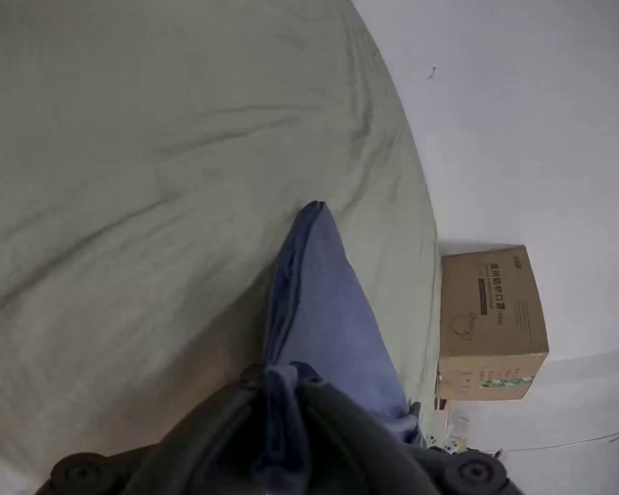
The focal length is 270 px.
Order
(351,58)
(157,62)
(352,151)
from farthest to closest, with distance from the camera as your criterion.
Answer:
(351,58) → (352,151) → (157,62)

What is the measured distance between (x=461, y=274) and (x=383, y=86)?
1006mm

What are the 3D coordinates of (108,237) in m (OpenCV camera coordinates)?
(-0.067, -0.004, 0.074)

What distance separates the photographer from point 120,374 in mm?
70

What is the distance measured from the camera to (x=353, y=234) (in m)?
0.266

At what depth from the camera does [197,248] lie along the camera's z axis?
0.108m

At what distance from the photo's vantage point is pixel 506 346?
2.835 ft

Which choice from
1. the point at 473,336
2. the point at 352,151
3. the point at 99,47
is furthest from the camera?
the point at 473,336

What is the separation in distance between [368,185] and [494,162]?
3.299ft

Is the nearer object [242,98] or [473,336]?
[242,98]

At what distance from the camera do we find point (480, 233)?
1217mm

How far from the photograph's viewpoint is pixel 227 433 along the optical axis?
0.061 meters

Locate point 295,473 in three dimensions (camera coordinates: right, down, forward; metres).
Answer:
(-0.003, 0.079, 0.072)

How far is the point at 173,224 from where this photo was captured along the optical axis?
0.098m

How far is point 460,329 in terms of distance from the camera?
1.031 metres

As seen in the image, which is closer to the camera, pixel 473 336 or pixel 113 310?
pixel 113 310

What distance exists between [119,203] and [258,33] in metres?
0.184

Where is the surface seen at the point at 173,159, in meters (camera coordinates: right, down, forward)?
(-0.057, -0.038, 0.101)

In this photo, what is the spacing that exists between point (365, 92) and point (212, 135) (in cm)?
40.1

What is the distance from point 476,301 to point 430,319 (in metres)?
0.535

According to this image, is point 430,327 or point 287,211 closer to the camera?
point 287,211

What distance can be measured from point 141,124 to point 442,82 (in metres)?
1.104

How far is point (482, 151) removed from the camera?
95.2 cm
